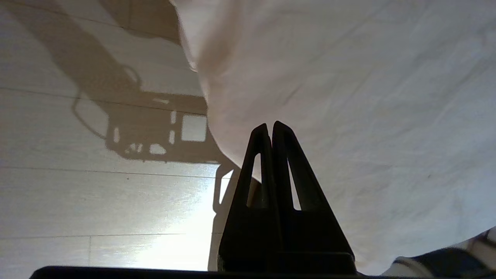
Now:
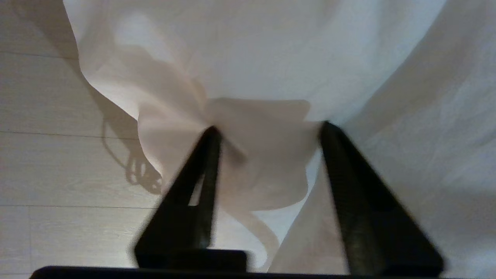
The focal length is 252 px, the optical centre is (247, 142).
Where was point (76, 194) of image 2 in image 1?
[40, 155]
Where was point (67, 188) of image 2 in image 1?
[29, 148]
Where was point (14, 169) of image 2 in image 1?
out of view
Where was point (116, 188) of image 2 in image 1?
[86, 151]
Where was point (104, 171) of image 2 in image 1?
[73, 132]
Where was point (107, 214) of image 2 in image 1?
[74, 178]
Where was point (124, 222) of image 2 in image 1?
[92, 186]
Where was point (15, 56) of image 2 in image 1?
out of view
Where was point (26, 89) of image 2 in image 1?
out of view
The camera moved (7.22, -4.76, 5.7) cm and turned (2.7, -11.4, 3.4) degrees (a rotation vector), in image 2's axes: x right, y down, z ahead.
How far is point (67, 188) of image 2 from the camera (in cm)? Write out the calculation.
Match in image 1: (29, 148)
Lens distortion: small
Without the rotation = (29, 148) rotated by (-2.7, 11.4, -3.4) degrees = (105, 168)
Shift in x = 105 - 67 = 38 px
Pixels from centre = 105 - 247 = -142 px
Depth = (focal length * move right - pixels from centre * move ahead) / shift = (252 * 7.22 - (-142) * 5.7) / 38 = (1819.44 - (-809.4)) / 38 = 2628.84 / 38 = 69.2 cm
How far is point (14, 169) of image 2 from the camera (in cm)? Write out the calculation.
Match in image 1: out of view, so can't triangulate
Depth ~ 66.8 cm
